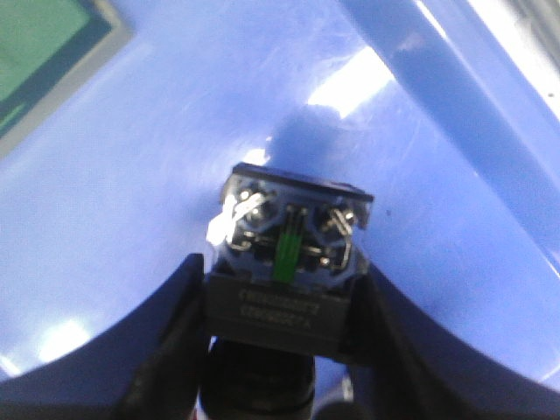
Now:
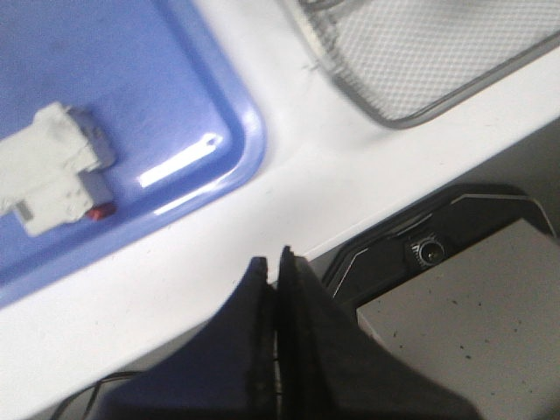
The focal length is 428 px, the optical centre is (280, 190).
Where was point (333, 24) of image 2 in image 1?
out of view
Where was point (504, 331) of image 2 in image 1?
out of view
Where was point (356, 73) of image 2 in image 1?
out of view
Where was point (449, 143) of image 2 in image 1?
out of view
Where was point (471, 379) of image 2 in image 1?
out of view
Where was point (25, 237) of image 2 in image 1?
out of view
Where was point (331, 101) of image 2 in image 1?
out of view
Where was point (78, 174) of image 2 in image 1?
out of view
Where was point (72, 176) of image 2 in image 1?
out of view
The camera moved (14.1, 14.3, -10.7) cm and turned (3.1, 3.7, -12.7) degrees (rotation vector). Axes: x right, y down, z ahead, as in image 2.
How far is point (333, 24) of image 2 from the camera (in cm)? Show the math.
Same point in image 1: out of view, so can't triangulate
Depth by eye ≈ 28.7 cm
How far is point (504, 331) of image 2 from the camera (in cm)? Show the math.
Same point in image 1: out of view, so can't triangulate
Depth by eye ≈ 72.2 cm
